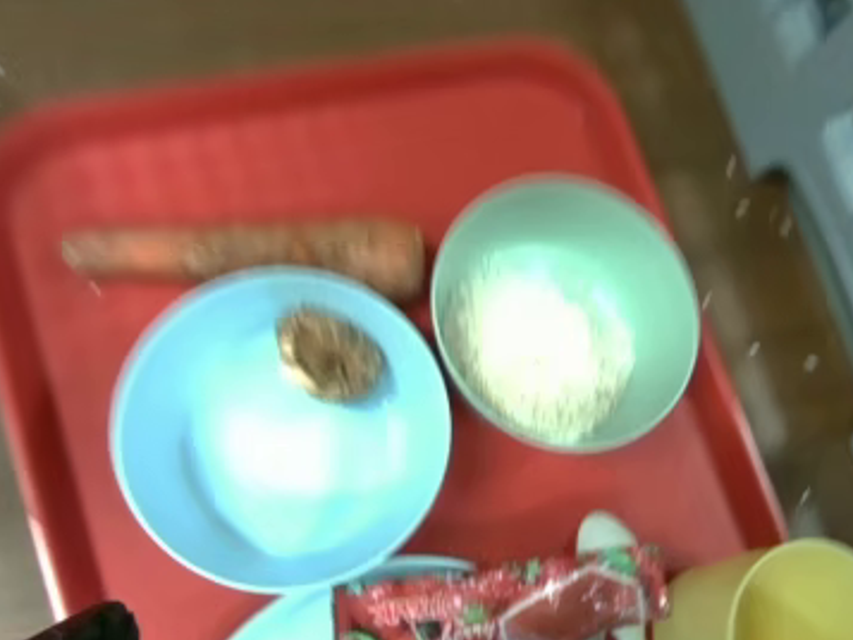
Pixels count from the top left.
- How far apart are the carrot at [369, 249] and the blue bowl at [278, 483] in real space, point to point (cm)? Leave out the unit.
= 10.3
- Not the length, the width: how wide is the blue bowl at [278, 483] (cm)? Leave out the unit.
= 12.0
